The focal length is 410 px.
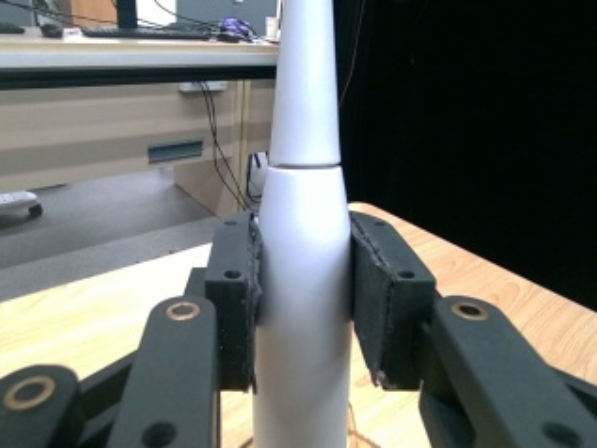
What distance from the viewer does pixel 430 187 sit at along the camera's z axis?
1197 millimetres

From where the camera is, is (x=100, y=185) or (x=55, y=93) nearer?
(x=55, y=93)

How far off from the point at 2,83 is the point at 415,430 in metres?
0.930

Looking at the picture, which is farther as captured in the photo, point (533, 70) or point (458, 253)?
point (533, 70)

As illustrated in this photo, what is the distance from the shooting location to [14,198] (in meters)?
1.471

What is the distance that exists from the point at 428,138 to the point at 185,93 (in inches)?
30.93

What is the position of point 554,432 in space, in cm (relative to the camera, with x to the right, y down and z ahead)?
(3.0, 2.4, 5.0)

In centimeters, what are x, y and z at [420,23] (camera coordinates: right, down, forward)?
(32.1, -53.3, 111.6)

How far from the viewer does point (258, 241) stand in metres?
0.093

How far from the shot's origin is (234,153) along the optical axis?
1561mm

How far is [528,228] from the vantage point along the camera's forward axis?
39.32 inches

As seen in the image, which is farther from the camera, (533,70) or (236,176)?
(236,176)

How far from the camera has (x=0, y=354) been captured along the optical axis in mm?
290

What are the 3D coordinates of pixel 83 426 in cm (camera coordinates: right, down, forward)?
(-3.2, 3.0, 5.8)

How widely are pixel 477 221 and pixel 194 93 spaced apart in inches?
37.82

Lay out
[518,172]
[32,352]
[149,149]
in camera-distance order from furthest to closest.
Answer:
1. [149,149]
2. [518,172]
3. [32,352]

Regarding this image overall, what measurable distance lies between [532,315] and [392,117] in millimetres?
935

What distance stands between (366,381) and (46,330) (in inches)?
10.32

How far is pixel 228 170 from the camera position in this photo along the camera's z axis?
1.588m

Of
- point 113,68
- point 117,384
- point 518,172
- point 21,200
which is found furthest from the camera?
point 21,200

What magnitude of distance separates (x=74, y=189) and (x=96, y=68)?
1122mm

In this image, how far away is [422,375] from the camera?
7.7cm

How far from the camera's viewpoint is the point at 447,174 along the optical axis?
1142mm
